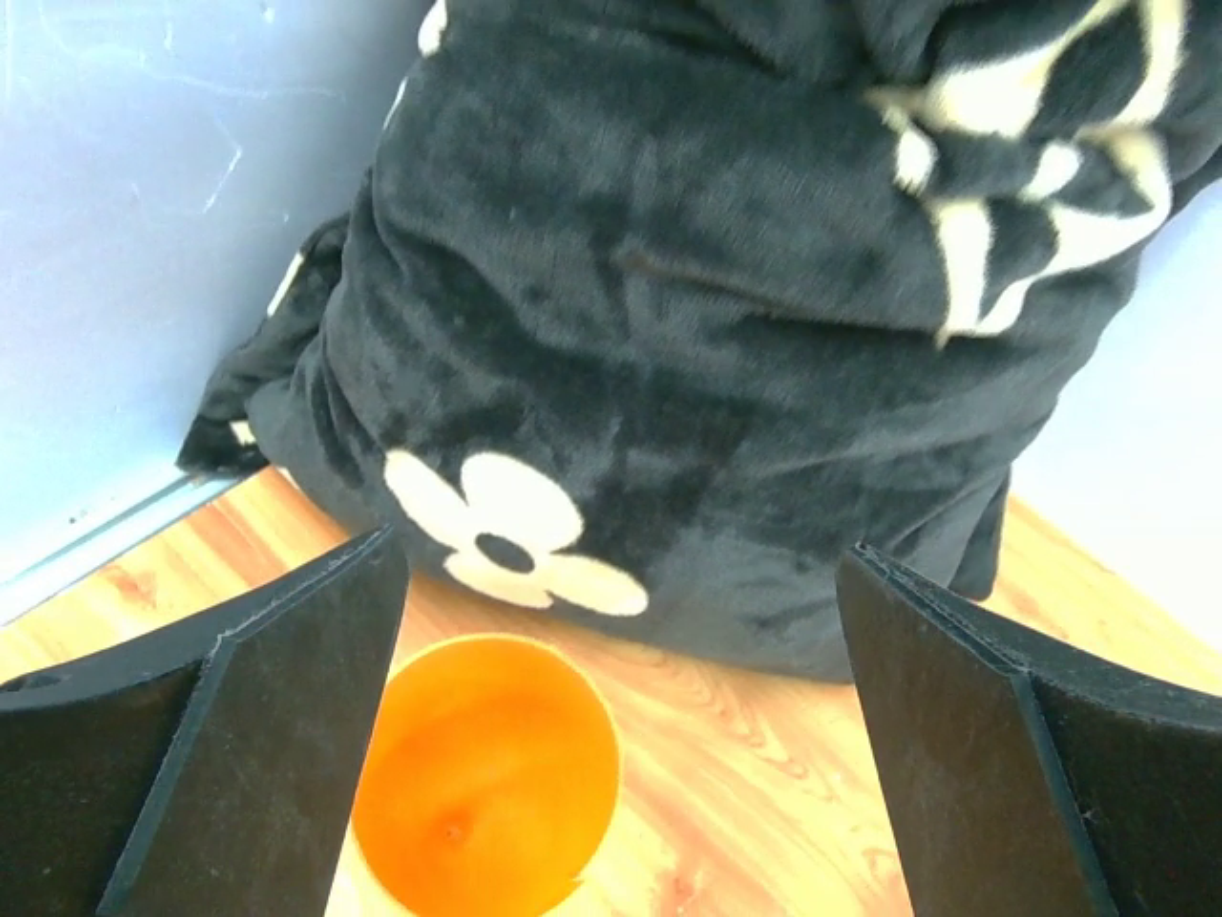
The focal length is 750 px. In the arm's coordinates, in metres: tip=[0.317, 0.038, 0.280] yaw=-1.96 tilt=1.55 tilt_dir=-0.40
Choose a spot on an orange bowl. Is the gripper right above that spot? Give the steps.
Orange bowl: at (489, 782)
Spot straight below the gripper: (498, 755)
Offset right in the picture ≈ -0.002 m
Offset up in the picture ≈ -0.008 m
Picture right, in the arm's axes = (cos(yaw), sin(yaw)) = (cos(-1.96), sin(-1.96)) = (-0.379, -0.925)
Picture up, in the arm's axes = (-sin(yaw), cos(yaw)) = (0.925, -0.379)
Move = offset right × picture right + offset up × picture up = -0.002 × (-0.379, -0.925) + (-0.008) × (0.925, -0.379) = (-0.007, 0.005) m
Target = tip + move = (0.317, 0.038) + (-0.007, 0.005) = (0.310, 0.043) m
Distance to move = √((-0.007)² + 0.005²) = 0.009 m
Lined up (within 0.02 m)? 0.009 < 0.02, so yes
